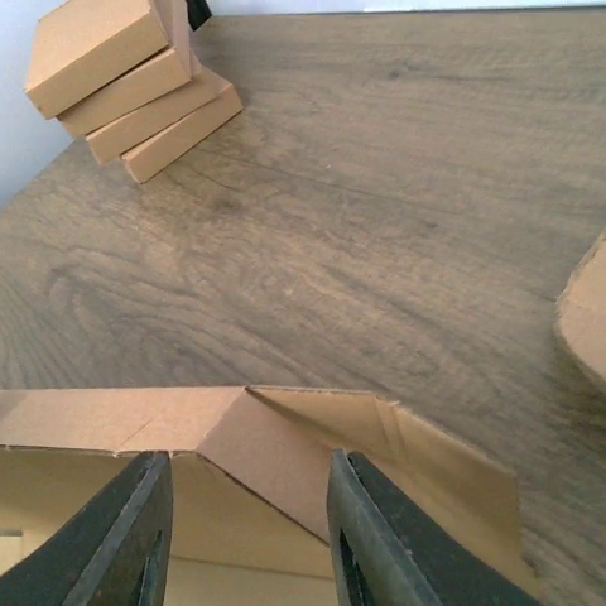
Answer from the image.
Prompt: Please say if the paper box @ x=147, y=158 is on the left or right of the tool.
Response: Left.

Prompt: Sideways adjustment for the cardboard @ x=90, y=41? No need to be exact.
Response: Left 5 in.

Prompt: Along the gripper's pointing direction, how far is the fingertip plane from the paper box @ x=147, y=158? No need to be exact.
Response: 17 in.

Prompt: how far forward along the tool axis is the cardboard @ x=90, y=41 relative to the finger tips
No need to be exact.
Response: 16 in.

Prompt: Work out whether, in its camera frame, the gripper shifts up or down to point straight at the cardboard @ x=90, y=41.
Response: Up.

